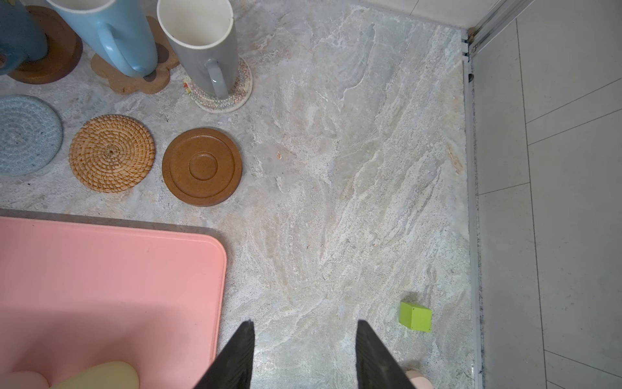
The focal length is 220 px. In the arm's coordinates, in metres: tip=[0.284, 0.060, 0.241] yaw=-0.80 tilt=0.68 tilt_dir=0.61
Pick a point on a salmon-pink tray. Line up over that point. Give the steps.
Salmon-pink tray: pixel (109, 293)
Where the gripper would land: (277, 280)
Gap right in the image ~ -0.219 m
Gap up in the image ~ -0.009 m
Image right, in the arm's axes = (cos(yaw), sin(yaw)) = (cos(-0.80), sin(-0.80)) = (0.697, -0.717)
Image up, in the arm's axes = (-sin(yaw), cos(yaw)) = (0.717, 0.697)
Move = gap right * image right + gap up * image up = -0.219 * (0.697, -0.717) + (-0.009) * (0.717, 0.697) = (-0.159, 0.151) m
Target = tip + move = (0.284, 0.060) + (-0.159, 0.151) = (0.125, 0.211) m
Distance to move = sqrt((-0.159)**2 + 0.151**2) = 0.219 m
Lined up to begin with (within 0.02 m)? 0.219 >= 0.02, so no
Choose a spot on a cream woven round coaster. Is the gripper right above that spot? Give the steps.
Cream woven round coaster: pixel (113, 149)
Where the gripper would land: (277, 280)
Gap right in the image ~ -0.233 m
Gap up in the image ~ 0.175 m
Image right, in the arm's axes = (cos(yaw), sin(yaw)) = (cos(-0.80), sin(-0.80)) = (0.697, -0.717)
Image up, in the arm's axes = (-sin(yaw), cos(yaw)) = (0.717, 0.697)
Move = gap right * image right + gap up * image up = -0.233 * (0.697, -0.717) + 0.175 * (0.717, 0.697) = (-0.037, 0.289) m
Target = tip + move = (0.284, 0.060) + (-0.037, 0.289) = (0.247, 0.349) m
Distance to move = sqrt((-0.037)**2 + 0.289**2) = 0.291 m
Lined up (within 0.02 m)? 0.291 >= 0.02, so no
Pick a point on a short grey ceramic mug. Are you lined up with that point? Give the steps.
Short grey ceramic mug: pixel (206, 58)
Where the gripper would land: (277, 280)
Gap right in the image ~ -0.088 m
Gap up in the image ~ 0.240 m
Image right, in the arm's axes = (cos(yaw), sin(yaw)) = (cos(-0.80), sin(-0.80)) = (0.697, -0.717)
Image up, in the arm's axes = (-sin(yaw), cos(yaw)) = (0.717, 0.697)
Move = gap right * image right + gap up * image up = -0.088 * (0.697, -0.717) + 0.240 * (0.717, 0.697) = (0.111, 0.230) m
Target = tip + move = (0.284, 0.060) + (0.111, 0.230) = (0.395, 0.290) m
Distance to move = sqrt(0.111**2 + 0.230**2) = 0.255 m
Lined up (within 0.02 m)? 0.255 >= 0.02, so no
